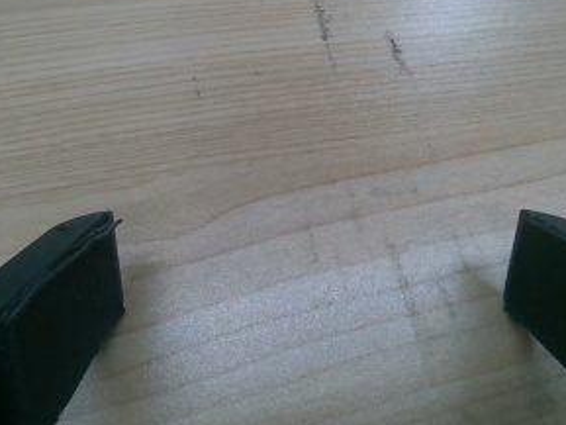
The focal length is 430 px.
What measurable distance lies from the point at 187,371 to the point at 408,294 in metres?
0.054

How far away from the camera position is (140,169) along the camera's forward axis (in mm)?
116

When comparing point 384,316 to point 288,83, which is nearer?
point 384,316

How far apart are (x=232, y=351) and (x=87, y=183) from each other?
0.060 m

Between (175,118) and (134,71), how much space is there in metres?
0.024

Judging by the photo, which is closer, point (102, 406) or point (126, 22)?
point (102, 406)

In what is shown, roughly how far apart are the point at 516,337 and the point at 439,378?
21mm

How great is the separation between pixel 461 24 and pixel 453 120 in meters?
0.042

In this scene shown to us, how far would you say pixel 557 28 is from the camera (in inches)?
5.65

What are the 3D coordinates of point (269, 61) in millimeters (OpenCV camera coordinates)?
(-4, -48, 134)

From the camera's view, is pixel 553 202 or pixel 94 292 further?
pixel 553 202

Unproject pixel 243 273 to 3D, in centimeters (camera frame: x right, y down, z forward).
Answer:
(-1.0, 1.5, 10.3)

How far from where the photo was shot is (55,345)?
0.065 m

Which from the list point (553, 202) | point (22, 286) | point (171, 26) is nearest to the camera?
point (22, 286)

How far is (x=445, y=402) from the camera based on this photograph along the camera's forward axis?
0.092 meters

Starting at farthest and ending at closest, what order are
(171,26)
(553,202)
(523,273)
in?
(171,26)
(553,202)
(523,273)

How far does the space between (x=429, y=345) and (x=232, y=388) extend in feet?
0.148

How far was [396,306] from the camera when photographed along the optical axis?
0.101 m

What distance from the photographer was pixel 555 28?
0.143 m

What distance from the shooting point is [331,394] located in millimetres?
92

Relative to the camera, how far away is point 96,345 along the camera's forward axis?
0.257 feet

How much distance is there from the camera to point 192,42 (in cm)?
13.7

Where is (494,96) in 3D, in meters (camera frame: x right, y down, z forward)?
(0.064, -0.035, 0.130)
